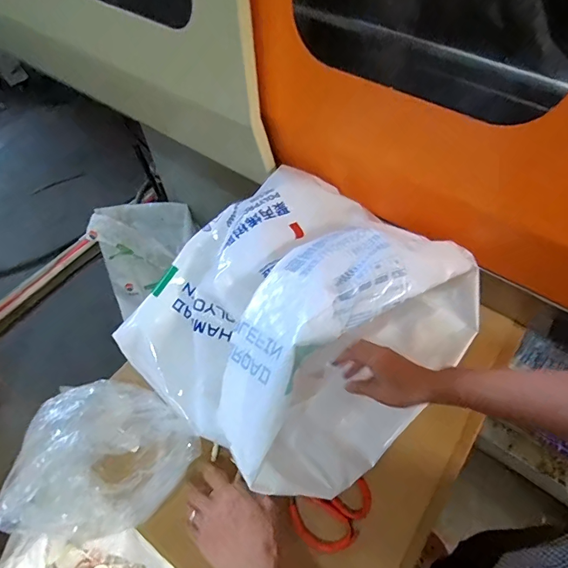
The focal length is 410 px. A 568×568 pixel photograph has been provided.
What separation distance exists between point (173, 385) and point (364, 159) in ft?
1.359

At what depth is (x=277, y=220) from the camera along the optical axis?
582 millimetres

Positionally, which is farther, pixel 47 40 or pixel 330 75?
pixel 47 40

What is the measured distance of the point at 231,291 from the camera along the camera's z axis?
0.534 metres

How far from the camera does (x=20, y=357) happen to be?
149.0cm

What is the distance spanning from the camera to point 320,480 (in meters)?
0.479

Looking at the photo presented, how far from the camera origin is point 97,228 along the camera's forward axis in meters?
1.145

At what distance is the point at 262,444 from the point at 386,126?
406mm

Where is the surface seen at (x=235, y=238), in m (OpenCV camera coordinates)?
(-0.068, -0.063, 0.568)

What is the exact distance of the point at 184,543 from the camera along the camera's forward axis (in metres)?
0.496

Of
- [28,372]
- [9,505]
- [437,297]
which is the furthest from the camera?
[28,372]

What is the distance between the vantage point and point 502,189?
0.491 meters

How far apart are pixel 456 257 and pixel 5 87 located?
257.1cm

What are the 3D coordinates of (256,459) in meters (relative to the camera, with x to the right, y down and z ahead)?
(-0.028, 0.180, 0.420)

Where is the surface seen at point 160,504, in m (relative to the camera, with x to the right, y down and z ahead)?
(-0.154, 0.275, 0.511)

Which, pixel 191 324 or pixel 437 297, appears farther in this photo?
pixel 437 297

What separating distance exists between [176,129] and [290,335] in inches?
21.99

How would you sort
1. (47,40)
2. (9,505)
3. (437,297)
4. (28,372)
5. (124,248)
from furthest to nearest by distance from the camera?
(28,372)
(124,248)
(47,40)
(437,297)
(9,505)

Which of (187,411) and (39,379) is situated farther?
(39,379)

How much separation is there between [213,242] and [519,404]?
443 mm

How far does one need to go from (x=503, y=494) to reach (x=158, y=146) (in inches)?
54.95

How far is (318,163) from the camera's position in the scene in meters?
0.652

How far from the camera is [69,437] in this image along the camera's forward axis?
449 millimetres
